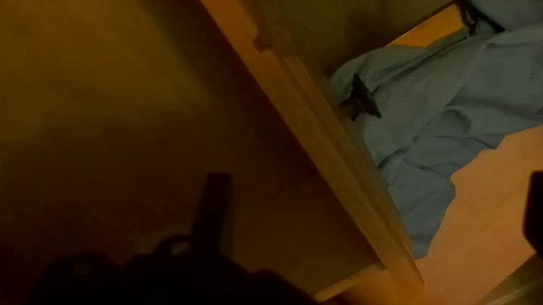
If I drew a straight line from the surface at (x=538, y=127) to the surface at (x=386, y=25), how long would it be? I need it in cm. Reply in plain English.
The 3D distance between the surface at (x=538, y=127) and the surface at (x=386, y=25) comes to 40.6 cm.
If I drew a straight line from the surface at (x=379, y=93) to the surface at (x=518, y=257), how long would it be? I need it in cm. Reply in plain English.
The 3D distance between the surface at (x=379, y=93) and the surface at (x=518, y=257) comes to 39.1 cm.
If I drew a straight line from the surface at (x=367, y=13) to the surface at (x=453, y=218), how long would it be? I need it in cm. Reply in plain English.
The 3D distance between the surface at (x=367, y=13) and the surface at (x=453, y=218) comes to 42.4 cm.
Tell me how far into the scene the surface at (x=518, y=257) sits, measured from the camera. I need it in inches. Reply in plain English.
The surface at (x=518, y=257) sits 30.1 in from the camera.
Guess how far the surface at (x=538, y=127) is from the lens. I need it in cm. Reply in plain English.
The range from the camera to the surface at (x=538, y=127) is 64.7 cm.
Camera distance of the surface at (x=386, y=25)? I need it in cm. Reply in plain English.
The estimated depth of the surface at (x=386, y=25) from the camera is 98.2 cm.
